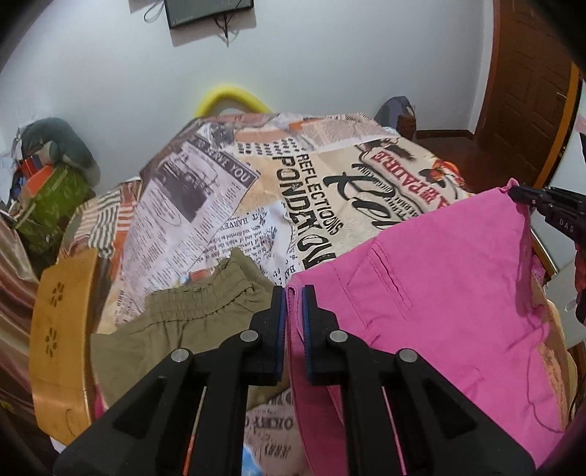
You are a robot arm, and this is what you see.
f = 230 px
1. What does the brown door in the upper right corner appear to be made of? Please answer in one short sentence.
The door appears to be made of wood.
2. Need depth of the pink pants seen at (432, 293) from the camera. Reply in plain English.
The picture puts the pink pants seen at (432, 293) at a depth of 10.6cm.
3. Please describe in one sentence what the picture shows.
A black gripper is in front of a bed with a text-printed cover, on which lies an olive-green garment, while a bright pink garment is held up at the right by another black gripper.
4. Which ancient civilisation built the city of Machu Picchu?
The Inca civilisation
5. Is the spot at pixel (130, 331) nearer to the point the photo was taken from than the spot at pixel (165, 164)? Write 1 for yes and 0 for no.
1
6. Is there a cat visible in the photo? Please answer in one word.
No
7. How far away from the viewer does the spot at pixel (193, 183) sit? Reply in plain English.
The depth of the spot at pixel (193, 183) is 38.3cm.
